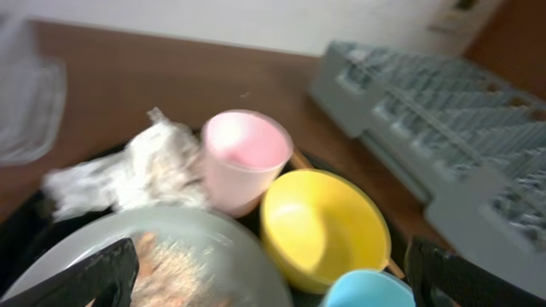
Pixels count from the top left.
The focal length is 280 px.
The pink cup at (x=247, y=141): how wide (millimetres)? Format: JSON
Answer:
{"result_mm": 71}
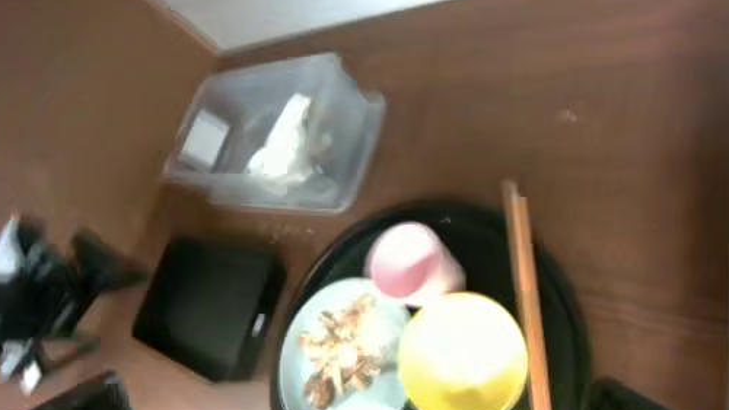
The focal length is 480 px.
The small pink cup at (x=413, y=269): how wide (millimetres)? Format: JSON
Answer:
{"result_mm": 73}
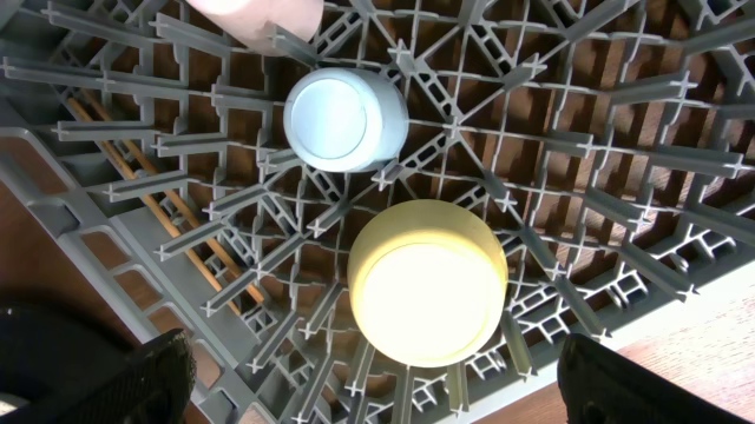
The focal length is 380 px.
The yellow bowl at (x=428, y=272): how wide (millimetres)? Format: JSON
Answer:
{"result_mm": 101}
